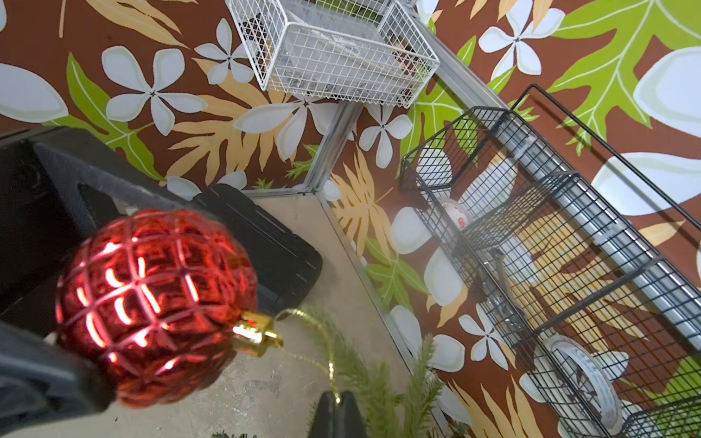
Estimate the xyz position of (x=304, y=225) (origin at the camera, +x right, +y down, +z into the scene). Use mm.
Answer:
(-104, 15, 692)

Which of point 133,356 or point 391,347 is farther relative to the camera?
point 391,347

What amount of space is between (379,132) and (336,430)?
613mm

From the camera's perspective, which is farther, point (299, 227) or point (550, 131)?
point (299, 227)

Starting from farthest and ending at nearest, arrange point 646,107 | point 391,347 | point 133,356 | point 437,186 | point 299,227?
point 299,227
point 391,347
point 437,186
point 646,107
point 133,356

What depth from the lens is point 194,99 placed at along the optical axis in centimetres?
51.2

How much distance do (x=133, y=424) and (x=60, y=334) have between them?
1.325 ft

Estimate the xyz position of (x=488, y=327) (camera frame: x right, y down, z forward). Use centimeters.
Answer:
(21.9, 16.3, 50.3)

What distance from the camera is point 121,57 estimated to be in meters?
0.415

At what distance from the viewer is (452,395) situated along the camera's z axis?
56.6 cm

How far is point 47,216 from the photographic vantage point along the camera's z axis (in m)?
0.118

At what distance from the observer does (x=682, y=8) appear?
1.055ft

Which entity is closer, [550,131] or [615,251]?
[615,251]

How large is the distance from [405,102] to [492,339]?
0.381 m

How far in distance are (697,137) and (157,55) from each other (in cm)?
63.2

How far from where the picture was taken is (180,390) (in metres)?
0.080

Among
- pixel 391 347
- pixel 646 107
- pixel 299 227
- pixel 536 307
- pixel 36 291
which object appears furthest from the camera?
pixel 299 227

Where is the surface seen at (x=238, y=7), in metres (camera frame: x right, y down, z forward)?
(-0.146, -0.254, 0.406)

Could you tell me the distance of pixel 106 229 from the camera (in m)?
0.081

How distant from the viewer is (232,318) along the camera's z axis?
0.085m

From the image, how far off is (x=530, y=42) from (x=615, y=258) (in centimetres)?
26.6

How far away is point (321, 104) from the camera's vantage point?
25.91 inches

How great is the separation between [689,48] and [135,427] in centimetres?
70.0
